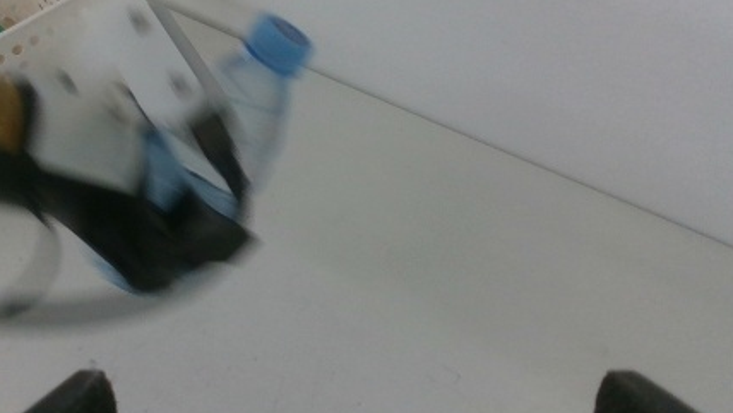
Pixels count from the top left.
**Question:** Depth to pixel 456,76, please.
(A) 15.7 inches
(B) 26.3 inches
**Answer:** B

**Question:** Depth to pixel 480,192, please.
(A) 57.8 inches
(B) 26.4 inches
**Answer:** B

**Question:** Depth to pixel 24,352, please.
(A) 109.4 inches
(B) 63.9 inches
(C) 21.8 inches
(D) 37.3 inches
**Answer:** C

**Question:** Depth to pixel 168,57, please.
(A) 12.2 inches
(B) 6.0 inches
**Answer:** A

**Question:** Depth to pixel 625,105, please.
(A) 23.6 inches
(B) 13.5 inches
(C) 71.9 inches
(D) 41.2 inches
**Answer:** A

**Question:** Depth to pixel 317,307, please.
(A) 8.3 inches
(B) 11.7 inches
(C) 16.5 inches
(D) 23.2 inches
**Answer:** D

